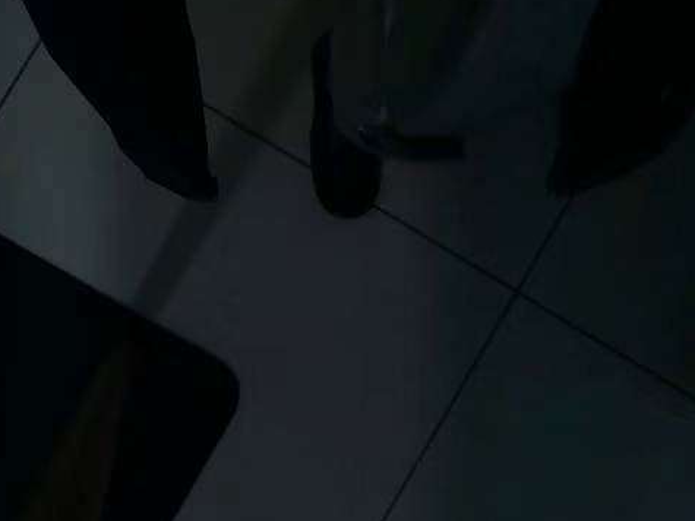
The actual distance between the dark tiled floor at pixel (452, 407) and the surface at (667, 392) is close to 24.3 cm.
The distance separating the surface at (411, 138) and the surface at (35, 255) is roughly 48.2 cm.
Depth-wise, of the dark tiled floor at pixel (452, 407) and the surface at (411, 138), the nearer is the surface at (411, 138).
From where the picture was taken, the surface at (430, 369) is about 63.4 cm away.
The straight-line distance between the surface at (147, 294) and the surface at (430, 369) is 31.4 cm.
